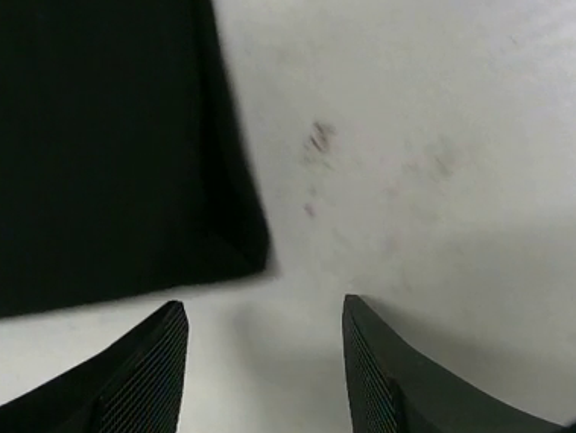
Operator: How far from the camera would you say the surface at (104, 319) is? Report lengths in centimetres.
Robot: Looks like 20.3cm.
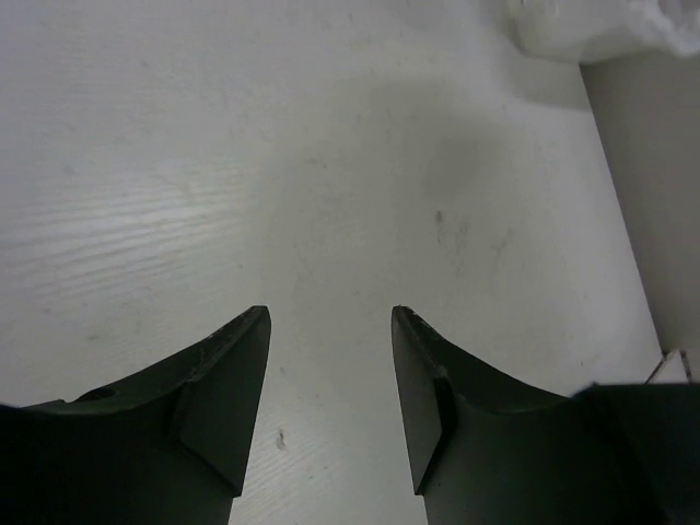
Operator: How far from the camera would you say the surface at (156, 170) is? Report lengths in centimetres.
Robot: Looks like 20.4cm.
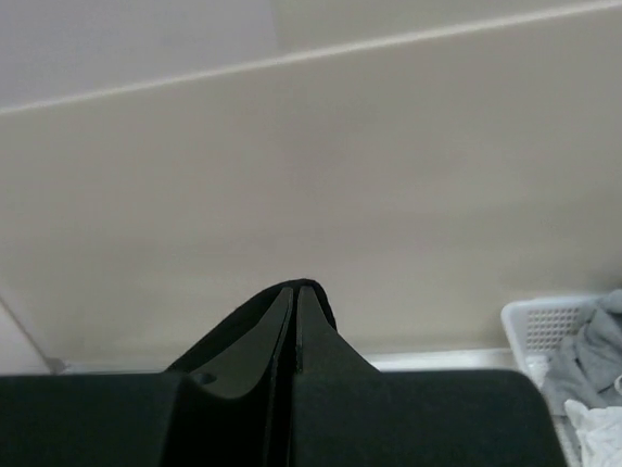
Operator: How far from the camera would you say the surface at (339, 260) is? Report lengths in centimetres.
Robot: Looks like 71.1cm.
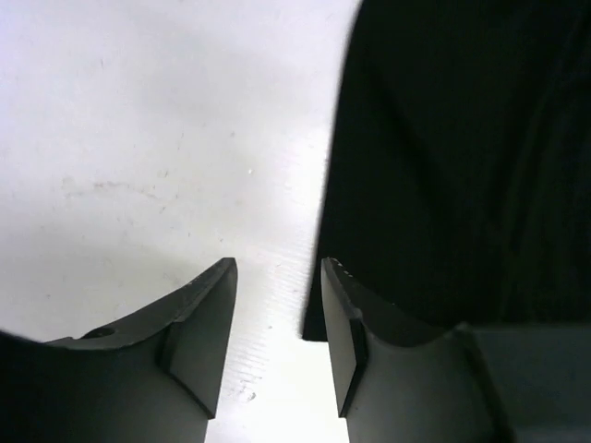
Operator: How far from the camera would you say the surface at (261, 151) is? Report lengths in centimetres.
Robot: Looks like 21.9cm.
